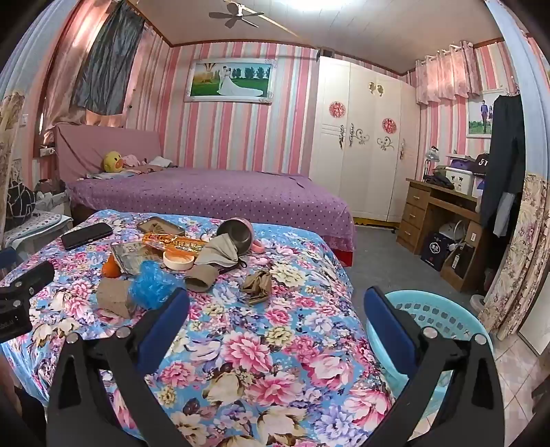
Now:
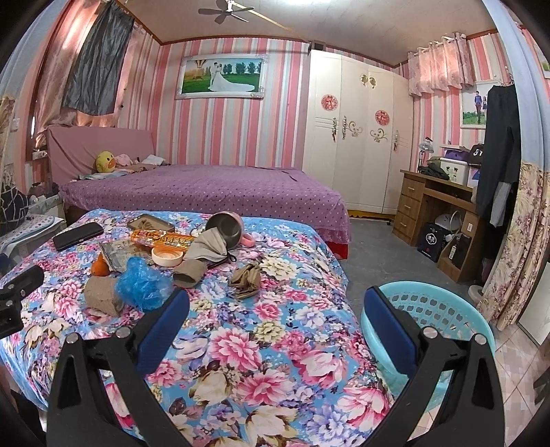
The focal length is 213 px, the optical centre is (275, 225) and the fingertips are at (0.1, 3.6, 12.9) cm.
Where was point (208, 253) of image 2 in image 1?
[219, 258]
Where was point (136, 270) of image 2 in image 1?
[152, 274]
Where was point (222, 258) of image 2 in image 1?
[233, 264]
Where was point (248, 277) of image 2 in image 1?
[260, 283]
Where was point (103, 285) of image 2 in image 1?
[116, 287]
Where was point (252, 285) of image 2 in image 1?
[263, 291]
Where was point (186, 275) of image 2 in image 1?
[199, 280]
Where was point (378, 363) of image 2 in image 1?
[382, 368]
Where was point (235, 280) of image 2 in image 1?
[247, 285]
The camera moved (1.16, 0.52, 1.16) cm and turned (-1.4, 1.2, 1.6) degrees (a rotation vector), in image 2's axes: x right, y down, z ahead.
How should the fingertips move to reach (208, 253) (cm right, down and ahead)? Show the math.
Same point in image 1: (219, 258)
Lens distortion: small
Without the rotation = (219, 258) rotated by (1.4, -1.2, -1.6) degrees = (215, 254)
Disparity in x = 215 - 208 = 7 px, too small to triangulate
Estimated depth ≈ 36.4 cm
Right of the camera ≈ -12.0 cm
Down from the camera ≈ 4.9 cm
From the fingertips = (right, down, depth) - fingertips = (-12.0, 4.9, 36.4) - (0.1, 3.6, 12.9) = (-12.1, 1.3, 23.5) cm
Is that point where the fingertips would close? no
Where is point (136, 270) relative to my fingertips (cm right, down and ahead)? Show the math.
Same point in image 1: (152, 274)
Lens distortion: too large to triangulate
Estimated depth ≈ 22.9 cm
Right of the camera ≈ -18.0 cm
Down from the camera ≈ 5.8 cm
From the fingertips = (right, down, depth) - fingertips = (-18.0, 5.8, 22.9) - (0.1, 3.6, 12.9) = (-18.1, 2.2, 10.0) cm
Is that point where the fingertips would close? no
